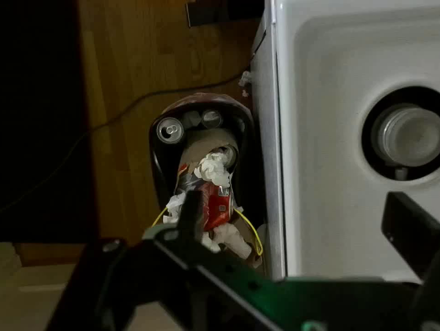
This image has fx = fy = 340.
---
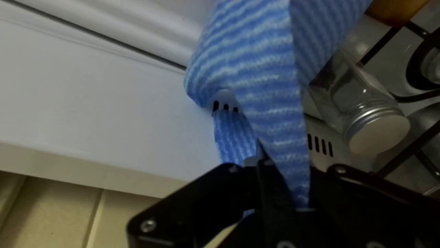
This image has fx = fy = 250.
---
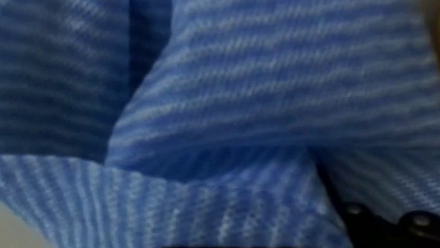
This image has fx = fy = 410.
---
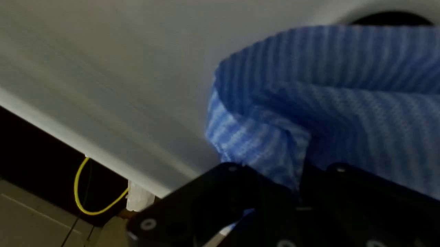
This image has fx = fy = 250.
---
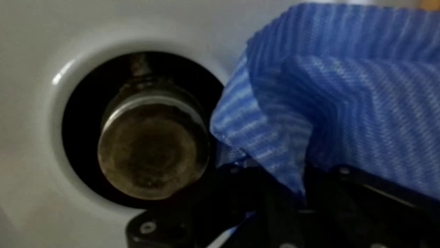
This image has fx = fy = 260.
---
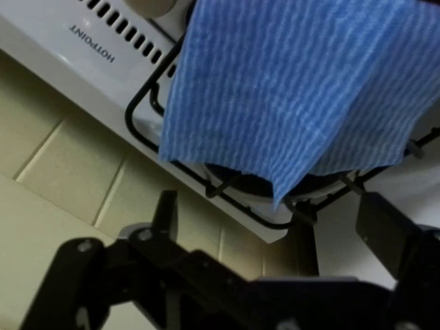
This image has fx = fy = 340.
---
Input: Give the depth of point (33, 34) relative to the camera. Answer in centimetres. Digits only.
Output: 27.9
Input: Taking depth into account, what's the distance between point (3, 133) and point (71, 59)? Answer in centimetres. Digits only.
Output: 9.4
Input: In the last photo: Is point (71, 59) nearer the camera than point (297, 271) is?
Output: yes
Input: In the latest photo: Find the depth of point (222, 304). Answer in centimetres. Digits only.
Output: 7.8
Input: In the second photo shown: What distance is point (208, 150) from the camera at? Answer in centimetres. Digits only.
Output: 22.3
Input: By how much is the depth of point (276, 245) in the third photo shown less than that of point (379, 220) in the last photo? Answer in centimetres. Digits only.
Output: 4.0
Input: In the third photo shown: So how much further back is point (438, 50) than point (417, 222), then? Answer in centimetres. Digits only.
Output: 2.9
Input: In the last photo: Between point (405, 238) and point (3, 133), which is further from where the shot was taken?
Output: point (3, 133)
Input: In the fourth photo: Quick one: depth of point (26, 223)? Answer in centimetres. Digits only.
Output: 120.9
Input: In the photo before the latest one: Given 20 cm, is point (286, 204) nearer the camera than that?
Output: yes
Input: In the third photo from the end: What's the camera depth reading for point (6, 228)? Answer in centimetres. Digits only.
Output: 114.0
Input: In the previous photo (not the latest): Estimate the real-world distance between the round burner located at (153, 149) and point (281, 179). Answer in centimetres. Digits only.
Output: 6.8
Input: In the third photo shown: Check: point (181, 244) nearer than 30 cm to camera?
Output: yes
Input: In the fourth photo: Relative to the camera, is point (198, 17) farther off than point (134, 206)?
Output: no
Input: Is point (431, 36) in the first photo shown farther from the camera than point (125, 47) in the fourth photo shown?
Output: yes
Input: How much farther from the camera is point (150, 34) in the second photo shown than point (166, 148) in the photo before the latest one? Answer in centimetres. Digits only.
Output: 9.0
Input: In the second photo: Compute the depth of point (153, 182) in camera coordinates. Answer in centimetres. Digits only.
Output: 19.9
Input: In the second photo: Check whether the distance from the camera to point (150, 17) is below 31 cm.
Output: yes
